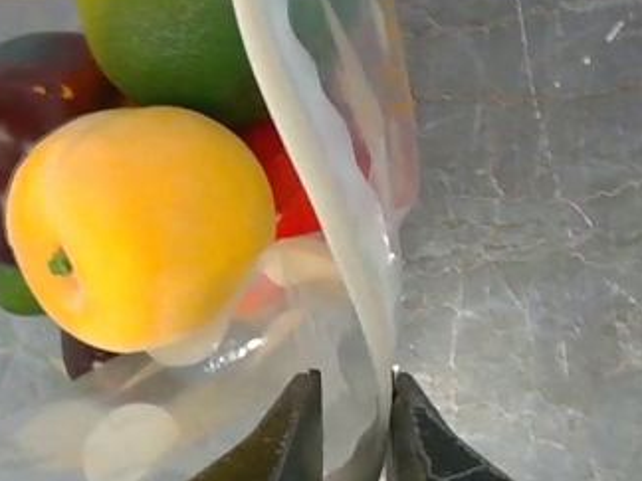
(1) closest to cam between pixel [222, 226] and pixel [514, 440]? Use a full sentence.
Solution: When pixel [222, 226] and pixel [514, 440] are compared by distance to the camera, the closer is pixel [222, 226].
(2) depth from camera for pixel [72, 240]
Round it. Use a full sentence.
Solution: Along the camera's viewing axis, pixel [72, 240] is 17 cm out.
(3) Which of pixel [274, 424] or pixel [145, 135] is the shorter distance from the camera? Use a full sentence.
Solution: Weighing pixel [274, 424] against pixel [145, 135] for camera distance, the nearer is pixel [274, 424].
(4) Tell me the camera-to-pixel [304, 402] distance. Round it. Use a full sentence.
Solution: The distance from the camera to pixel [304, 402] is 12 cm.
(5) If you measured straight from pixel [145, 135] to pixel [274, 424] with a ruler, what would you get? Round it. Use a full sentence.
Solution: Pixel [145, 135] and pixel [274, 424] are 9 cm apart.
